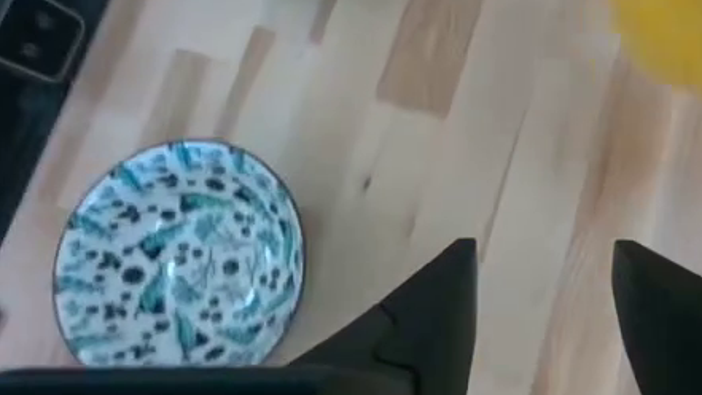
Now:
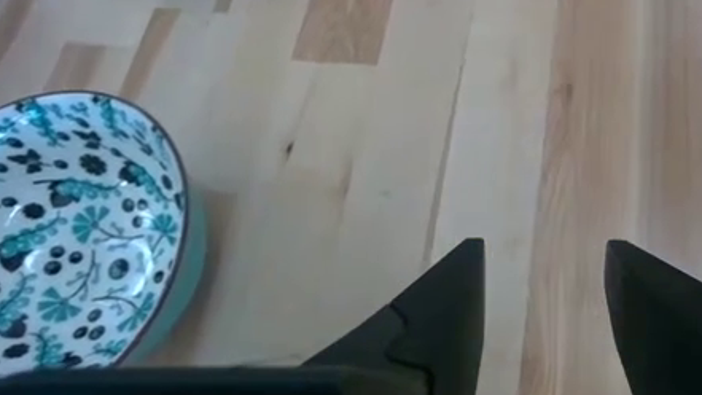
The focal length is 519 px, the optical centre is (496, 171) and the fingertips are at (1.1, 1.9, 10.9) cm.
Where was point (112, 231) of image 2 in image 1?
[225, 236]
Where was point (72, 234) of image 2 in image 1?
[194, 234]
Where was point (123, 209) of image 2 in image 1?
[234, 219]
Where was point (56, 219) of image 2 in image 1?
[183, 221]
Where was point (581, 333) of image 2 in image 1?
[580, 370]
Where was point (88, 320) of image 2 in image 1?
[209, 306]
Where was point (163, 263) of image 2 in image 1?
[267, 269]
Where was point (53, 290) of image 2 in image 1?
[182, 278]
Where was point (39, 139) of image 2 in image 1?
[179, 167]
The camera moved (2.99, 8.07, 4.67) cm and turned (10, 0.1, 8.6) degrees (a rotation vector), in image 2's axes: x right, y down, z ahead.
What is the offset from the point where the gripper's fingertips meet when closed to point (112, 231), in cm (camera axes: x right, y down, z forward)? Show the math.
In image 1: (225, 236)
Lens distortion: small
With the camera's turn undone = (225, 236) rotated by (-10, -0.1, -8.6) degrees = (232, 373)
Shift in y = 373 - 231 = 142 px
Pixels from centre = 373 - 171 = 202 px
Depth = (focal length × move down - pixels from centre × move ahead) / shift = (519 × 8.07 - 202 × 4.67) / 142 = (4188.33 - 943.34) / 142 = 3244.99 / 142 = 22.9 cm
Right of the camera ≈ -17.2 cm
Down from the camera ≈ 2.7 cm
Offset = (right, down, depth) - fingertips = (-17.2, 2.7, 22.9) - (1.1, 1.9, 10.9) = (-18.3, 0.8, 12.0) cm
Between the fingers? no
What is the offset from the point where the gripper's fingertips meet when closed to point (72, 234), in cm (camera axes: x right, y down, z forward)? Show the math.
In image 1: (194, 234)
Lens distortion: small
With the camera's turn undone = (194, 234) rotated by (-10, -0.1, -8.6) degrees = (199, 376)
Shift in y = 376 - 234 = 142 px
Pixels from centre = 376 - 171 = 205 px
Depth = (focal length × move down - pixels from centre × move ahead) / shift = (519 × 8.07 - 205 × 4.67) / 142 = (4188.33 - 957.35) / 142 = 3230.98 / 142 = 22.8 cm
Right of the camera ≈ -18.9 cm
Down from the camera ≈ 2.8 cm
Offset = (right, down, depth) - fingertips = (-18.9, 2.8, 22.8) - (1.1, 1.9, 10.9) = (-20.0, 0.9, 11.9) cm
Between the fingers? no
